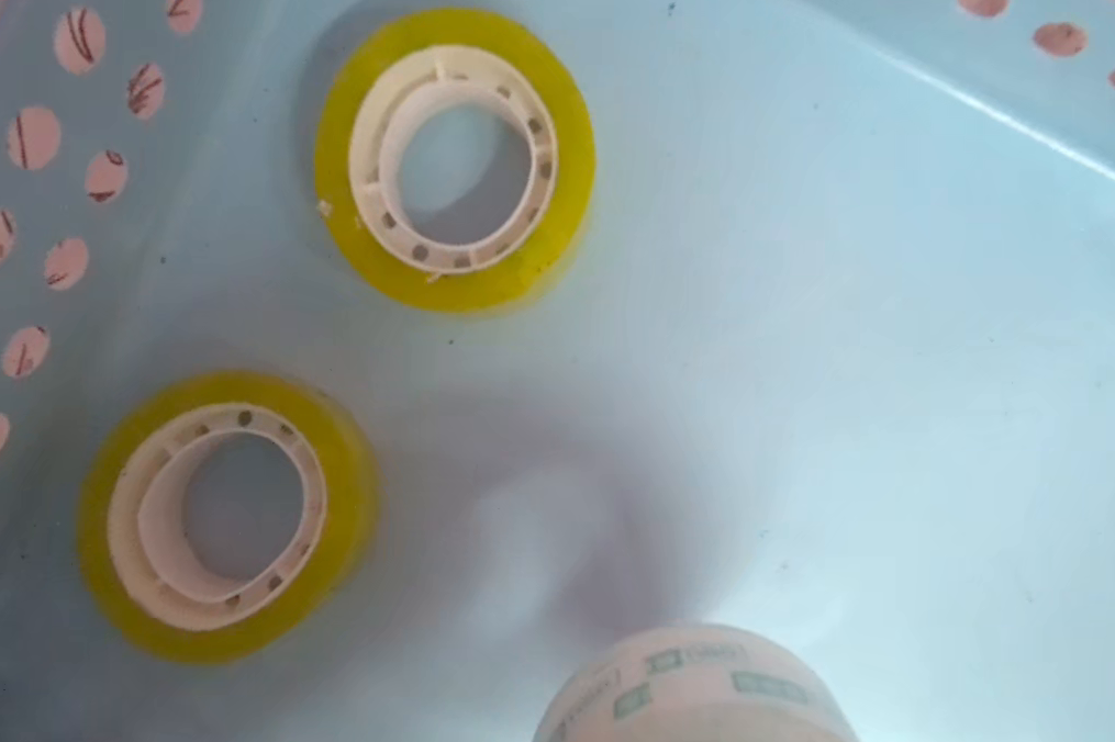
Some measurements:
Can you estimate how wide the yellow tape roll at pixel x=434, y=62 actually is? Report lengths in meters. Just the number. 0.050
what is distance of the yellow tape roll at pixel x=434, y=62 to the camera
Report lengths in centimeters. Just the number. 13.4
